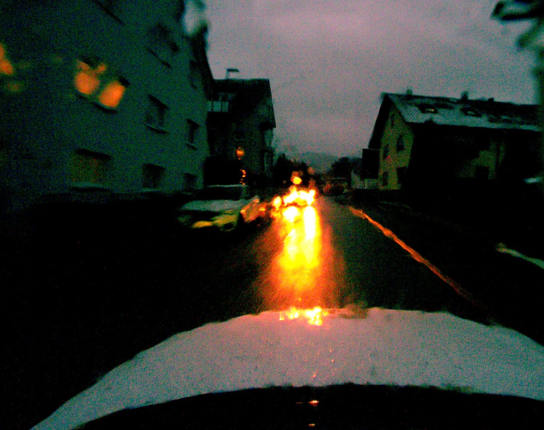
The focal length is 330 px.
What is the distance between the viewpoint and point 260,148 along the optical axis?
1542 inches

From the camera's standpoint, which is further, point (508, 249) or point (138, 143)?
point (138, 143)

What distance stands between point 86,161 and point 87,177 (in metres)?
0.44

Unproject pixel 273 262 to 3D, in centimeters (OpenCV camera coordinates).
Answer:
(7, 96, 709)

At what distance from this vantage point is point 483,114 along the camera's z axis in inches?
1057

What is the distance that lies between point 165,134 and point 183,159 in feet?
6.13

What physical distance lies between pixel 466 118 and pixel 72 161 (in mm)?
27924

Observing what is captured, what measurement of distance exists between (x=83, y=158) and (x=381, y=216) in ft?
38.6

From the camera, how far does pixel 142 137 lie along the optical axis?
1317 centimetres

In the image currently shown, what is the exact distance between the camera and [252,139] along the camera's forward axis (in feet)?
119

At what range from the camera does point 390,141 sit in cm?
3115

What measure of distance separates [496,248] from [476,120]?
24239mm

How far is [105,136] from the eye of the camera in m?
11.3

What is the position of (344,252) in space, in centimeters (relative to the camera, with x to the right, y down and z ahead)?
(169, 87, 761)

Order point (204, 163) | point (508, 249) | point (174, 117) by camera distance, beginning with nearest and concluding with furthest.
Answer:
point (508, 249) → point (174, 117) → point (204, 163)

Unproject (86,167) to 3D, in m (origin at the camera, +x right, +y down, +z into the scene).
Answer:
(-5.22, -1.40, 10.83)

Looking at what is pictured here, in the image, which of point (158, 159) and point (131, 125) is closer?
point (131, 125)

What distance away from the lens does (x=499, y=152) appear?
2520 centimetres

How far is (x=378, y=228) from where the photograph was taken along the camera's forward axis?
11767mm

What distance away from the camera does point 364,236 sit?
9.92 meters

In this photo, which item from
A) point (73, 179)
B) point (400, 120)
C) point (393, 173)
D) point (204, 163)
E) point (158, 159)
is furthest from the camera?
point (393, 173)

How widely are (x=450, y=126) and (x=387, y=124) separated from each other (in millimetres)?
7693

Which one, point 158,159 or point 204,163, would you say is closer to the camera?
point 158,159
